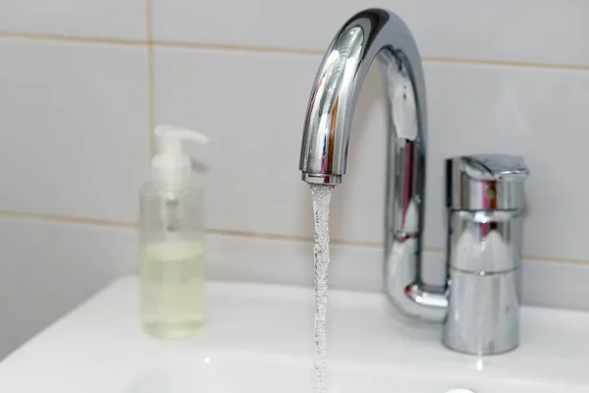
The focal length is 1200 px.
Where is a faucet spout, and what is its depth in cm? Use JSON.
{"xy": [400, 144], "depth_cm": 84.5}
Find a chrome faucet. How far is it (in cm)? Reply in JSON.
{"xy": [467, 189], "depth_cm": 82.3}
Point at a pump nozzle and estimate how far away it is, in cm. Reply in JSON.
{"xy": [173, 155], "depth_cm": 86.1}
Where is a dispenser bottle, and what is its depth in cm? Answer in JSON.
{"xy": [171, 241], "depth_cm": 89.9}
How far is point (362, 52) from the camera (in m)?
0.733
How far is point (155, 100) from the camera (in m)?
0.936
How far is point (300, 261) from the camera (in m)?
0.944
